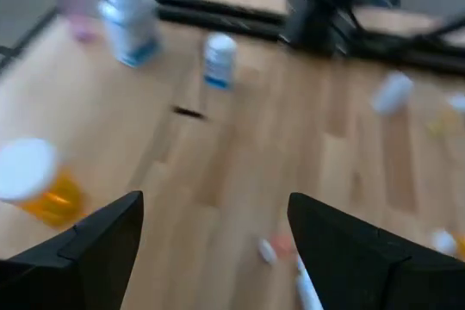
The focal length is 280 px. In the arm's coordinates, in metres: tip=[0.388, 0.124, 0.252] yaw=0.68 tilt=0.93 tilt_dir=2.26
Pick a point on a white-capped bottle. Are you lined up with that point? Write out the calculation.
White-capped bottle: at (128, 15)
Spot straight below the gripper: (210, 294)
Error right in the picture ≈ -0.075 m
Error up in the picture ≈ 0.217 m
Picture right, in the arm's axes = (cos(yaw), sin(yaw)) = (cos(0.68), sin(0.68)) = (0.778, 0.629)
Picture up, in the arm's axes = (-sin(yaw), cos(yaw)) = (-0.629, 0.778)
Move = error right × picture right + error up × picture up = -0.075 × (0.778, 0.629) + 0.217 × (-0.629, 0.778) = (-0.195, 0.122) m
Target = tip + move = (0.388, 0.124) + (-0.195, 0.122) = (0.193, 0.246) m
Distance to move = √((-0.195)² + 0.122²) = 0.230 m
Lined up (within 0.02 m)? 0.230 ≥ 0.02, so no
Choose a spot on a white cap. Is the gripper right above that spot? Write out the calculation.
White cap: at (23, 166)
Spot straight below the gripper: (210, 294)
Error right in the picture ≈ -0.122 m
Error up in the picture ≈ 0.050 m
Picture right, in the arm's axes = (cos(yaw), sin(yaw)) = (cos(0.68), sin(0.68)) = (0.778, 0.629)
Picture up, in the arm's axes = (-sin(yaw), cos(yaw)) = (-0.629, 0.778)
Move = error right × picture right + error up × picture up = -0.122 × (0.778, 0.629) + 0.050 × (-0.629, 0.778) = (-0.126, -0.038) m
Target = tip + move = (0.388, 0.124) + (-0.126, -0.038) = (0.262, 0.086) m
Distance to move = √((-0.126)² + (-0.038)²) = 0.132 m
Lined up (within 0.02 m)? 0.132 ≥ 0.02, so no
